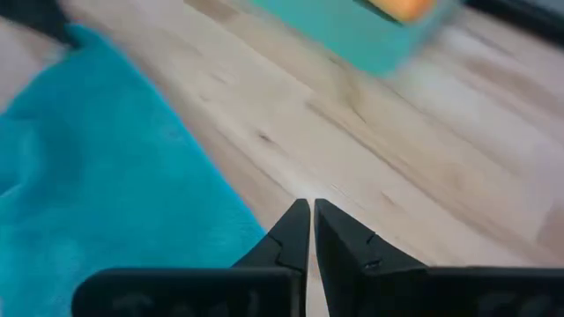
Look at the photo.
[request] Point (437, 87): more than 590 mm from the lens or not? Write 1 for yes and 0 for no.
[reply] 0
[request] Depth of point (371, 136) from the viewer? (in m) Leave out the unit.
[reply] 0.261
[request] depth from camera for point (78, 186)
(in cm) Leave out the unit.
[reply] 23.9
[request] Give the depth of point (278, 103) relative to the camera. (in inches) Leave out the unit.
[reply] 11.1
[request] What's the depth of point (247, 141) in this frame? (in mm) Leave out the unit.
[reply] 261
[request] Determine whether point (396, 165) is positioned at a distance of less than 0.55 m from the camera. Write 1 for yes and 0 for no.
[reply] 1
